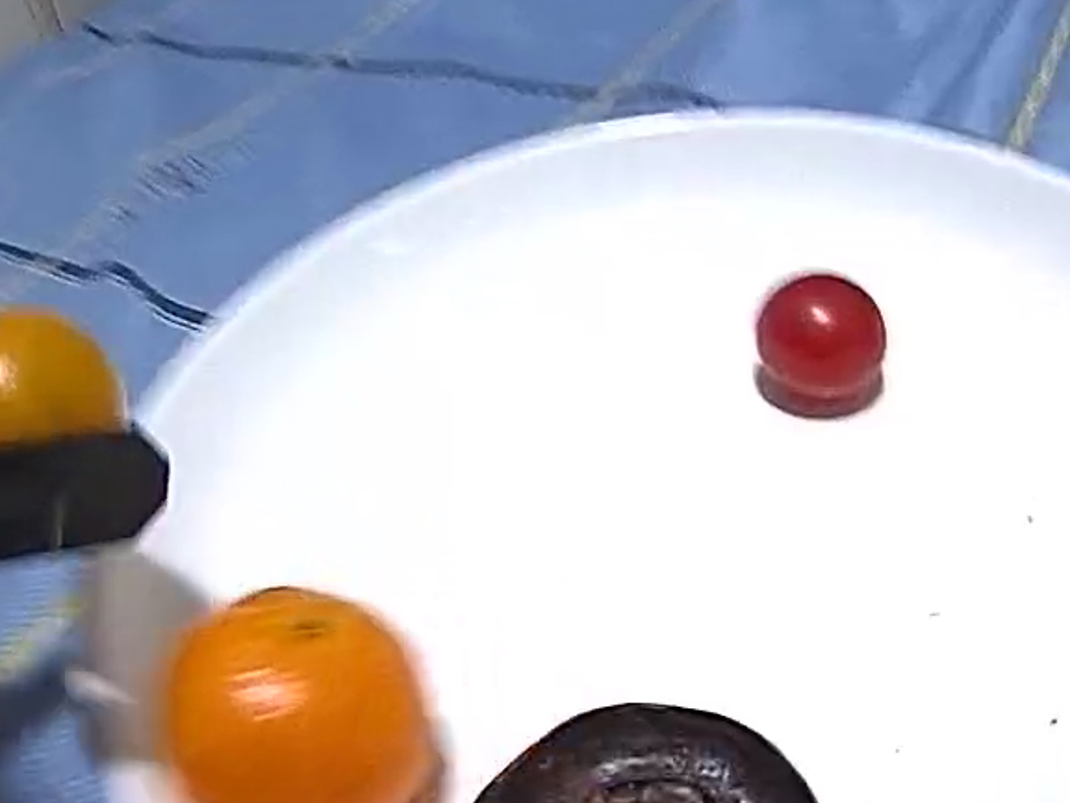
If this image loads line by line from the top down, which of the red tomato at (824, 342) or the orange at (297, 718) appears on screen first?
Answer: the red tomato
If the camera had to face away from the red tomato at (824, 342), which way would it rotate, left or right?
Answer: left
